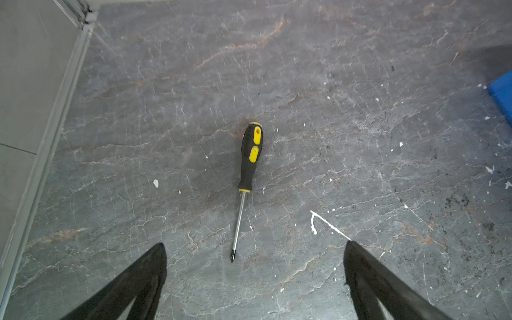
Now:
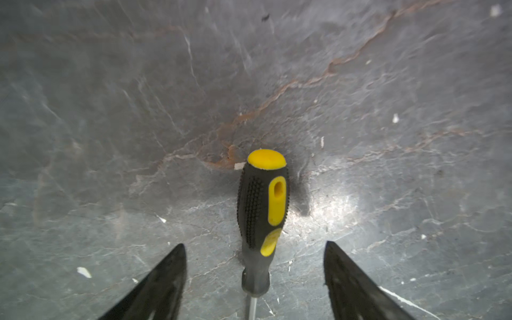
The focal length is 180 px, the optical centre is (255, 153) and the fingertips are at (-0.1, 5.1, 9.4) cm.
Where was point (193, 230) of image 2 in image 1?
[218, 164]
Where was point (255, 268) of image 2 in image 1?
[245, 168]
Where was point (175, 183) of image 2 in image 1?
[217, 140]
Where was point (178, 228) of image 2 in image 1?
[212, 162]
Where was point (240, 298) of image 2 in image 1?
[234, 212]
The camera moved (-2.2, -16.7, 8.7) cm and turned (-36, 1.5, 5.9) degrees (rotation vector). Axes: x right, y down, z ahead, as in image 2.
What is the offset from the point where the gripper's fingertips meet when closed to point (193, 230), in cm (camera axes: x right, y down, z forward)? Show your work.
Same point in image 1: (218, 164)
Lens distortion: small
With the camera's turn undone = (218, 164) rotated by (36, -1.5, -5.9) degrees = (201, 43)
Shift in y = 43 − 230 = -187 px
Pixels from centre = 43 − 153 = -110 px
Depth = (focal length × move down − pixels from centre × move ahead) ÷ shift = (180 × (-16.7) − (-110) × 8.7) ÷ (-187) = (-3006 − (-957)) ÷ (-187) = -2049 ÷ (-187) = 11.0 cm
Right of the camera ≈ -3.8 cm
Down from the camera ≈ 4.4 cm
From the fingertips = (right, down, depth) − fingertips = (-3.8, 4.4, 11.0) − (-0.1, 5.1, 9.4) = (-3.7, -0.7, 1.6) cm
If I closed now, would that point be between the fingertips? no
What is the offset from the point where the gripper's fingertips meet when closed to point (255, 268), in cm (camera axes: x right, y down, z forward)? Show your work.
Same point in image 1: (245, 168)
Lens distortion: small
With the camera's turn undone = (245, 168) rotated by (36, -1.5, -5.9) degrees = (233, 46)
Shift in y = 46 − 268 = -222 px
Pixels from centre = 46 − 153 = -107 px
Depth = (focal length × move down − pixels from centre × move ahead) ÷ shift = (180 × (-16.7) − (-107) × 8.7) ÷ (-222) = (-3006 − (-930.9)) ÷ (-222) = -2075.1 ÷ (-222) = 9.3 cm
Right of the camera ≈ 0.0 cm
Down from the camera ≈ 5.6 cm
From the fingertips = (right, down, depth) − fingertips = (0.0, 5.6, 9.3) − (-0.1, 5.1, 9.4) = (0.1, 0.5, -0.1) cm
If I closed now, would that point be between the fingertips? yes
